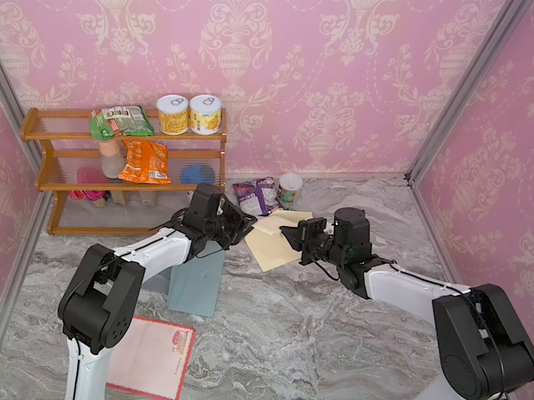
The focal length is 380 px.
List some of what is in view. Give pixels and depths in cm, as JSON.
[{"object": "teal blue envelope", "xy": [194, 287], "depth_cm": 97.7}, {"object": "beige bottle on shelf", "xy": [113, 161], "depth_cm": 98.6}, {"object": "green instant noodle cup", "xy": [289, 184], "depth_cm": 112.1}, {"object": "wooden three-tier shelf", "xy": [82, 150], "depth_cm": 117.9}, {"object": "orange snack bag", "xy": [145, 162], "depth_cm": 99.9}, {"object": "green snack bag", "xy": [106, 125], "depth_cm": 88.3}]
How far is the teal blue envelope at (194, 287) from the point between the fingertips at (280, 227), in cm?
26.7
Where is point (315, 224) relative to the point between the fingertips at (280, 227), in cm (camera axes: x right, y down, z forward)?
5.9, -1.1, -8.8
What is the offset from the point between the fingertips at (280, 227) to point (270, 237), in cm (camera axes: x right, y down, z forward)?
-0.2, 3.3, 14.5
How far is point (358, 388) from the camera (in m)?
0.829
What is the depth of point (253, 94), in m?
1.034
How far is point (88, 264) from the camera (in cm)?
56.3
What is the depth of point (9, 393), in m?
0.828
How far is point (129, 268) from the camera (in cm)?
54.8
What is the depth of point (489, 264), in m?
0.944
